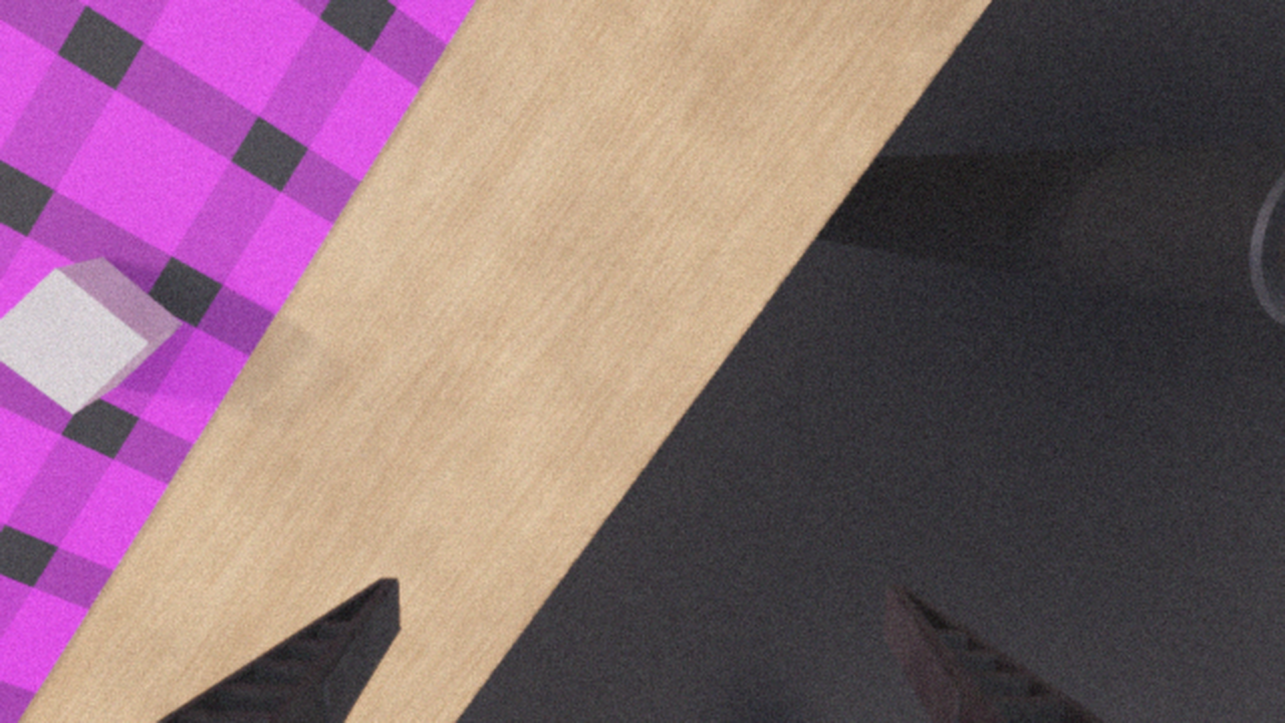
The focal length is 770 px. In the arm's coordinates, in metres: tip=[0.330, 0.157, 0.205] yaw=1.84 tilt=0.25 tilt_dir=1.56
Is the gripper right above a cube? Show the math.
Cube: pixel (83, 332)
Where the gripper would land: (547, 387)
Gap right in the image ≈ -0.150 m
Gap up in the image ≈ 0.036 m
Image right, in the arm's axes = (cos(yaw), sin(yaw)) = (cos(1.84), sin(1.84)) = (-0.266, 0.964)
Image up, in the arm's axes = (-sin(yaw), cos(yaw)) = (-0.964, -0.266)
Move = gap right * image right + gap up * image up = -0.150 * (-0.266, 0.964) + 0.036 * (-0.964, -0.266) = (0.005, -0.154) m
Goal = tip + move = (0.330, 0.157) + (0.005, -0.154) = (0.335, 0.003) m
Length of the move = sqrt(0.005^2 + (-0.154)^2) = 0.154 m
Lined up (within 0.02 m)? 0.154 >= 0.02, so no
